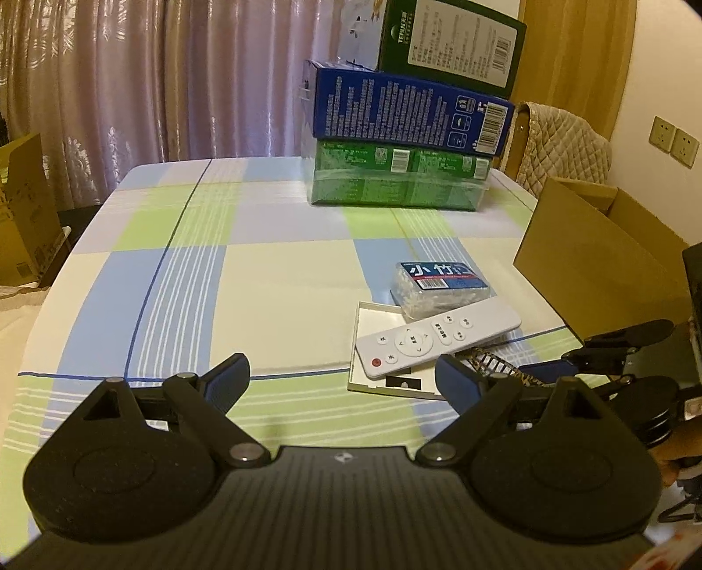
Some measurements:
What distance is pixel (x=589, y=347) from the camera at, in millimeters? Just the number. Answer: 202
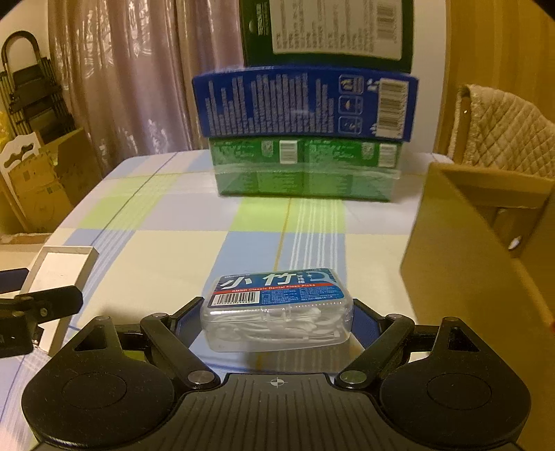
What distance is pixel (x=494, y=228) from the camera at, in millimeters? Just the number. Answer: 207
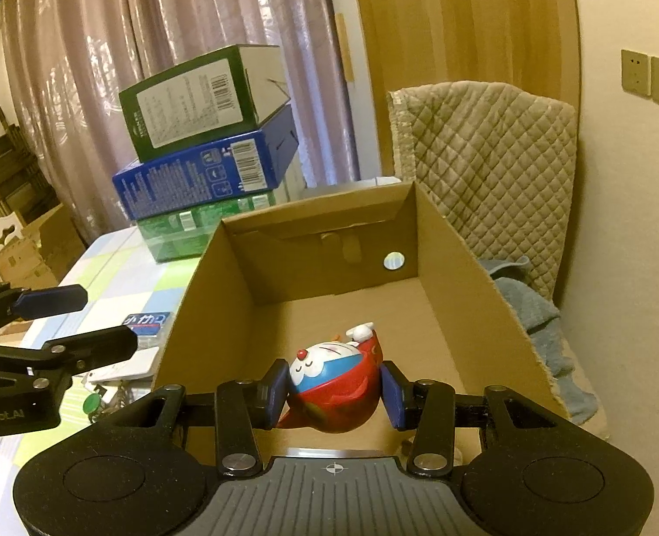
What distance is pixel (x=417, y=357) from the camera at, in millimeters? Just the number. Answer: 304
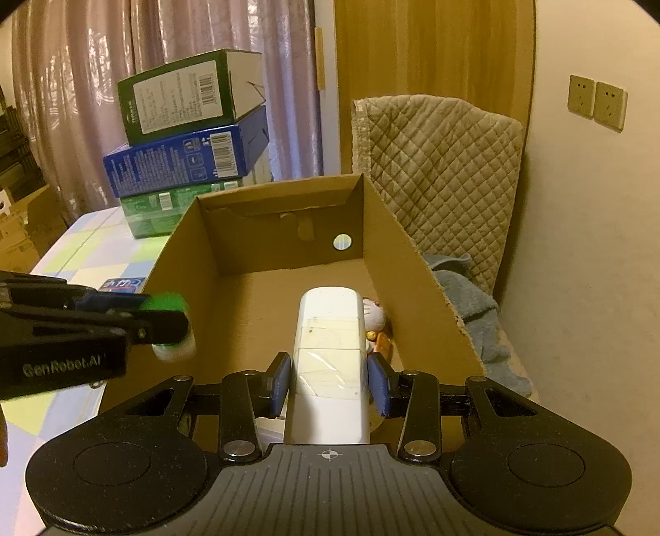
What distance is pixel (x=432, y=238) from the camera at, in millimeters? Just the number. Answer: 709
